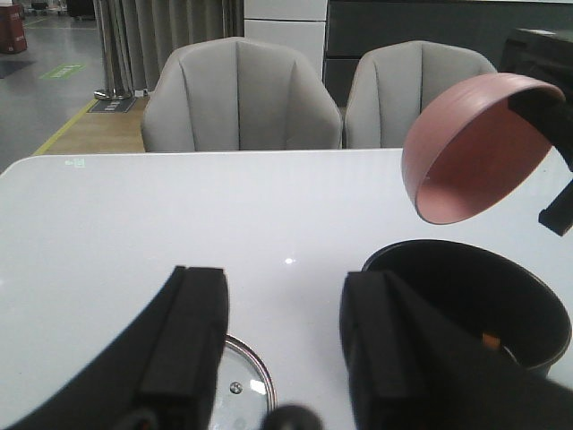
depth at point (472,56) ... 118.7 cm.
point (21,232) camera distance ... 61.2 cm.
depth reading for point (258,210) ... 68.8 cm.
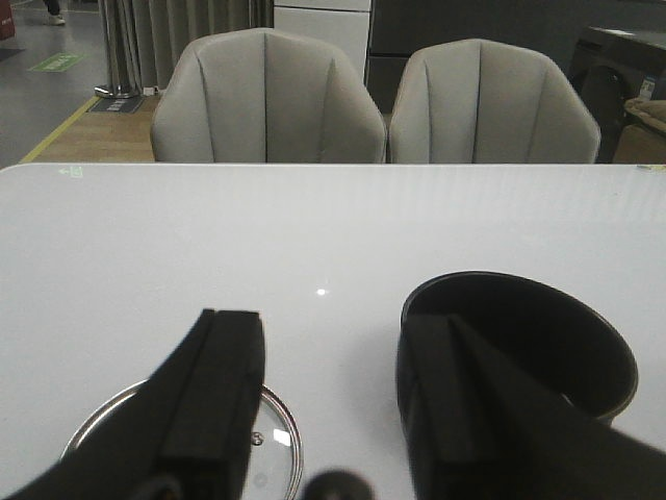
depth at point (524,99) ... 119.1 cm.
point (428,372) camera distance ... 9.5 cm.
depth reading for point (555,165) ... 96.6 cm.
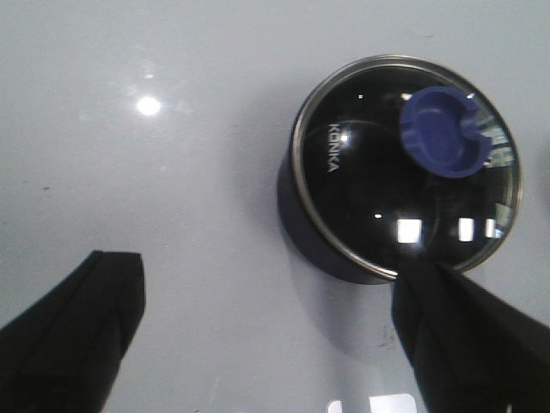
depth at point (361,251) ... 28.5 cm.
point (106,258) camera distance ... 10.4 cm.
depth reading for point (130,21) ... 41.1 cm.
